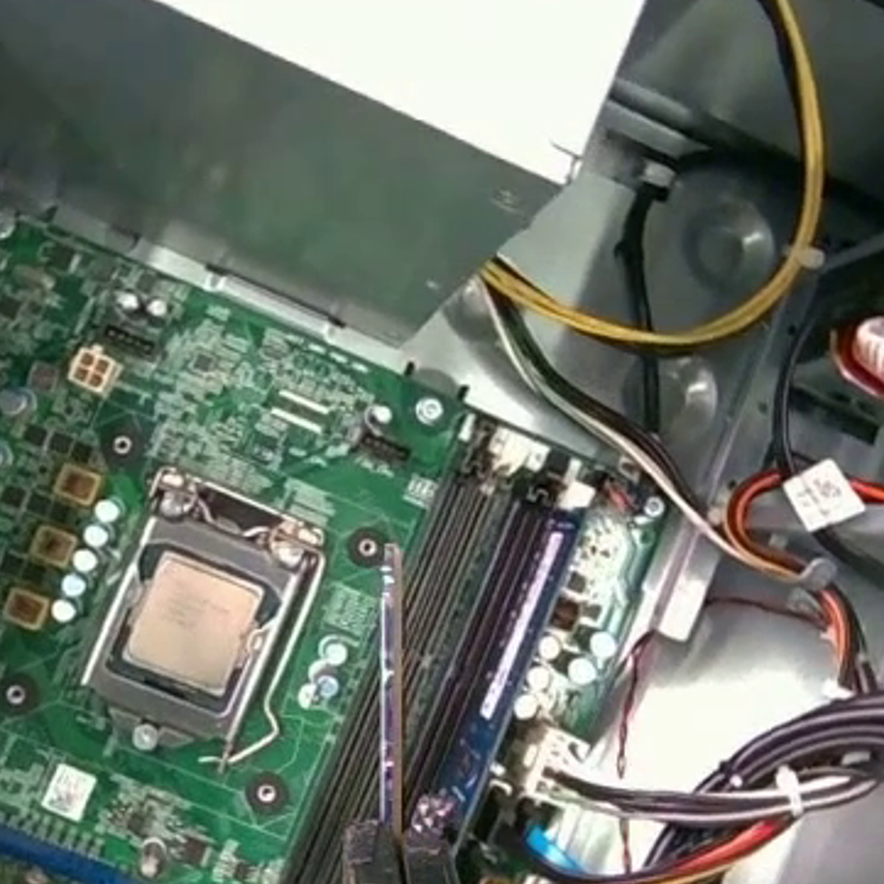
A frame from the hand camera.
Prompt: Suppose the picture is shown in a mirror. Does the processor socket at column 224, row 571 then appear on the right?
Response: Yes.

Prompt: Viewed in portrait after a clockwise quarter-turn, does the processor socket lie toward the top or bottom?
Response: Top.

